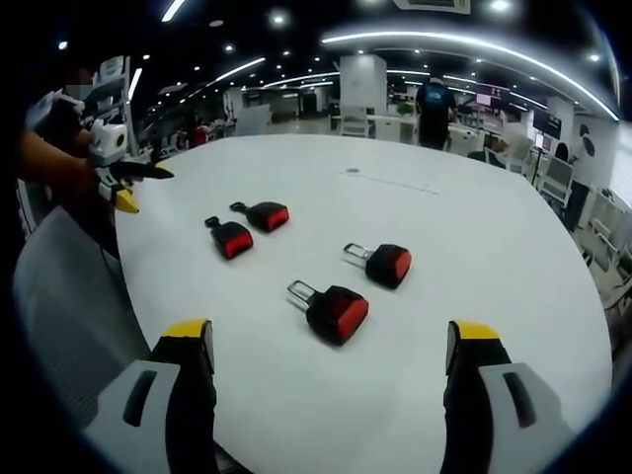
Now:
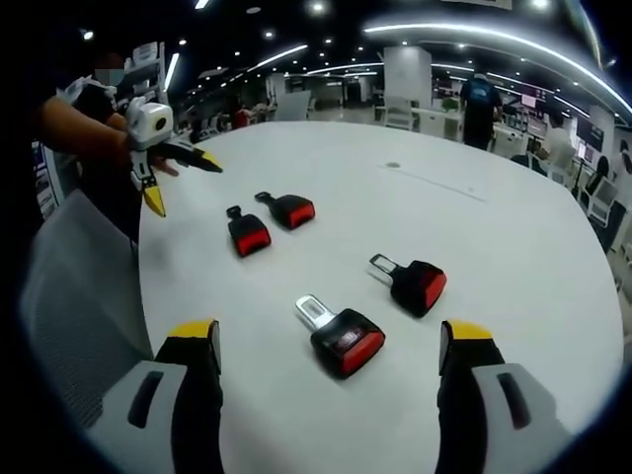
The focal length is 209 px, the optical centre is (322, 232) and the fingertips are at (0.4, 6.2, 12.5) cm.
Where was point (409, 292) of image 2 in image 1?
[381, 269]
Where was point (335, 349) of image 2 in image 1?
[329, 319]
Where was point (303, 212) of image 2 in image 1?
[279, 216]
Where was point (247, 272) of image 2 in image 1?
[234, 271]
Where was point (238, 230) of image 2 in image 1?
[223, 235]
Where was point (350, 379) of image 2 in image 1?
[345, 344]
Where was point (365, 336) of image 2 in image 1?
[352, 303]
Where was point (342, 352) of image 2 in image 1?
[336, 318]
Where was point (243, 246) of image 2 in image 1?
[229, 248]
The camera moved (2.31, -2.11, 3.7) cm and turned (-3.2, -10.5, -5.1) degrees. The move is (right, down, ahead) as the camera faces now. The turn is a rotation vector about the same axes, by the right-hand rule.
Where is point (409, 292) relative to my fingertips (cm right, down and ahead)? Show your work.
In image 1: (381, 269)
Lens distortion: too large to triangulate
Estimated depth: about 18.5 cm
Right of the camera: about 8.4 cm
Down from the camera: about 5.9 cm
From the fingertips = (right, down, depth) - fingertips = (8.4, 5.9, 18.5) - (0.4, 6.2, 12.5) = (8.0, -0.3, 6.0) cm
Is that point where the fingertips would close? no
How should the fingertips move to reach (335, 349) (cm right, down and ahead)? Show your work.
In image 1: (329, 319)
Lens distortion: too large to triangulate
Estimated depth: about 14.2 cm
Right of the camera: about 1.0 cm
Down from the camera: about 8.9 cm
From the fingertips = (right, down, depth) - fingertips = (1.0, 8.9, 14.2) - (0.4, 6.2, 12.5) = (0.6, 2.7, 1.7) cm
Is that point where the fingertips would close? no
